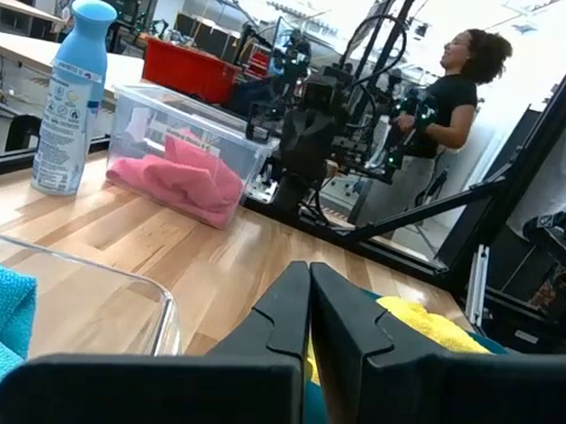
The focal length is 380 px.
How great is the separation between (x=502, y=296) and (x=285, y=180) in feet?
1.667

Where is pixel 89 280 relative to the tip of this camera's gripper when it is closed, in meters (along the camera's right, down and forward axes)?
(-0.201, 0.049, 0.264)

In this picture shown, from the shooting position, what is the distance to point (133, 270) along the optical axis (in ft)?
1.379

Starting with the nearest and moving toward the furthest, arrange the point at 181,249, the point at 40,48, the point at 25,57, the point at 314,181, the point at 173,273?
the point at 173,273 < the point at 181,249 < the point at 314,181 < the point at 25,57 < the point at 40,48

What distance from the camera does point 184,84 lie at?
201.5 centimetres

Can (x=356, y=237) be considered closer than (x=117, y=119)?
No

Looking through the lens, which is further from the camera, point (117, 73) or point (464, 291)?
point (117, 73)

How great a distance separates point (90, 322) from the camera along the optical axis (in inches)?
12.89

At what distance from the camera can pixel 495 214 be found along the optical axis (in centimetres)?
70.4

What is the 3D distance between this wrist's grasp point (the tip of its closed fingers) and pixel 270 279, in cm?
42.0

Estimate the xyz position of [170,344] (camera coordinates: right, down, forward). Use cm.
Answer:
(-10.2, 11.9, 34.1)

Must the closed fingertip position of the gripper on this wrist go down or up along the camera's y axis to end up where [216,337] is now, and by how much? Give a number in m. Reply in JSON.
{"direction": "down", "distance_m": 0.104}

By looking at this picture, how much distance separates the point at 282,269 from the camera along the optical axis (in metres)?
0.565

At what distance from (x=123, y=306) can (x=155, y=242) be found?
14.4 centimetres

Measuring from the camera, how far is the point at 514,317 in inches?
29.55

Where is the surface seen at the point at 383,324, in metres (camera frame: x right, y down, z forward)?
(0.018, 0.020, 0.069)

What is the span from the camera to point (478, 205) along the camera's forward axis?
73.4 cm

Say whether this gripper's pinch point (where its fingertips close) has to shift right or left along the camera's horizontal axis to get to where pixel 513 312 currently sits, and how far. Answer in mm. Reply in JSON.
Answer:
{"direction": "right", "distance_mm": 444}

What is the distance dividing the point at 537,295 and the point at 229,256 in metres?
2.776

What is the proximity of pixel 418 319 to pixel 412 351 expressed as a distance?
34.6 cm

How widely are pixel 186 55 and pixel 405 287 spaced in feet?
5.767

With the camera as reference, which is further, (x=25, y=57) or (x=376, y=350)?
(x=25, y=57)

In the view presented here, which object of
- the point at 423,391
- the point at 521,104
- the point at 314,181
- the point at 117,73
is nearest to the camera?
the point at 423,391

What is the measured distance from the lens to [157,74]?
202.4 cm

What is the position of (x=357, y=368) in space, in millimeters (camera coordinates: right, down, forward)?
(13, 26, 64)

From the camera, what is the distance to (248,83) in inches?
90.94

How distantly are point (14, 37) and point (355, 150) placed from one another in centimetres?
176.3
